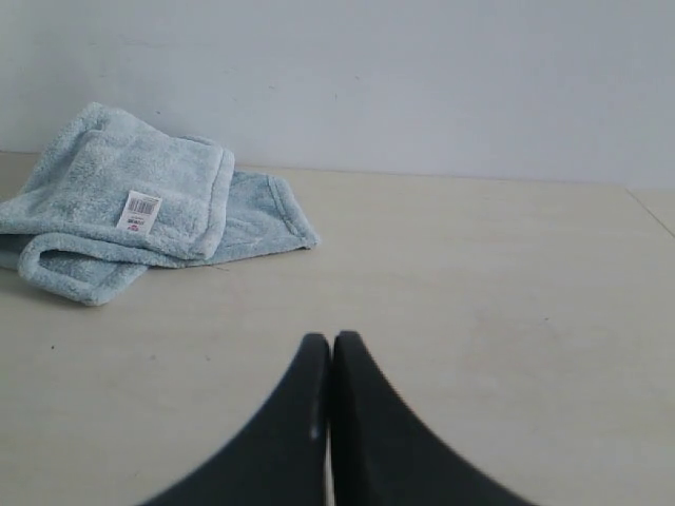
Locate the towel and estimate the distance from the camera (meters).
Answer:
(138, 199), 0.486 meters

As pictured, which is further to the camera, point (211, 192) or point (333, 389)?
point (211, 192)

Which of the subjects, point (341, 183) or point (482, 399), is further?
point (341, 183)

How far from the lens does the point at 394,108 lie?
0.646 metres

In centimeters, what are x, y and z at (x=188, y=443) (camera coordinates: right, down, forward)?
(-8.9, 12.7, 31.8)

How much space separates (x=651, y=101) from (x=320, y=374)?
2.265 feet

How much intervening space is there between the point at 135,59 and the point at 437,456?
2.132 feet

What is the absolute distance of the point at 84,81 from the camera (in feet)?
2.089

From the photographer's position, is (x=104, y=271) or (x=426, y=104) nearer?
(x=104, y=271)

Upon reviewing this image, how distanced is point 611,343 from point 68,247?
0.450m

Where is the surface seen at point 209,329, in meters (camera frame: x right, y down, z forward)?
(-0.099, 0.075, 0.410)

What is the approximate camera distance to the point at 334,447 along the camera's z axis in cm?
10.2

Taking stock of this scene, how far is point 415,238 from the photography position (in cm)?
54.6

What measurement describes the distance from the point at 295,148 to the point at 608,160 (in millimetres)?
406

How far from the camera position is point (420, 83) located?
62.9 cm

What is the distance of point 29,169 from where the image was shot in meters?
0.644

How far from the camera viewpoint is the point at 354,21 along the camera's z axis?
0.591 meters

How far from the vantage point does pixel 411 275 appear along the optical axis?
1.593ft
